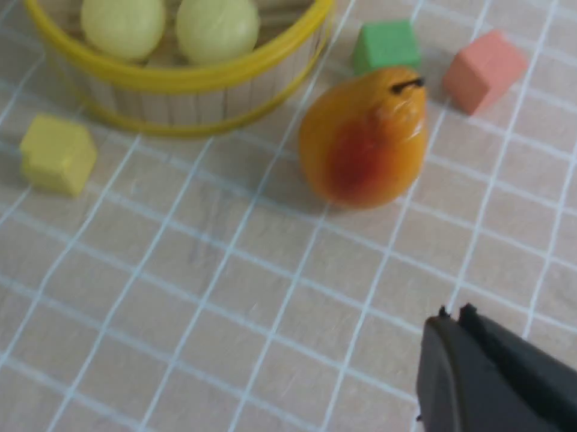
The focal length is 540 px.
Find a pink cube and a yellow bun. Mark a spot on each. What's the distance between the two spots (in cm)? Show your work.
Pink cube: pixel (489, 65), depth ~ 36.6 cm
Yellow bun: pixel (123, 23), depth ~ 35.7 cm
Offset across the image ~ 24.4 cm
Depth offset = 36.6 - 35.7 = 0.9 cm
Straight-line distance = sqrt(offset across the image**2 + depth offset**2) = sqrt(24.4**2 + 0.9**2) = 24.4 cm
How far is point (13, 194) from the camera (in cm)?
38.1
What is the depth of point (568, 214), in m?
0.369
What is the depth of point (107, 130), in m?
0.400
